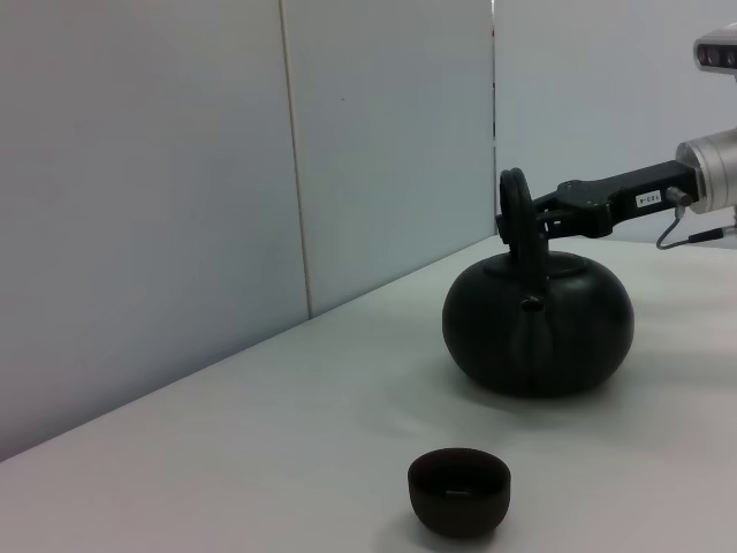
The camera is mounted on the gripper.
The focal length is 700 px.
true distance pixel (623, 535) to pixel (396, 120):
20.9 inches.
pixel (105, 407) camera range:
21.0 inches.
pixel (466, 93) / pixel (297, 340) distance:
16.5 inches.
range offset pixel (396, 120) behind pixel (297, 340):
5.2 inches.
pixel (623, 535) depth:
13.5 inches.
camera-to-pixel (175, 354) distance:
22.7 inches.
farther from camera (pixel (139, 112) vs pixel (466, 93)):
Pixel (466, 93).
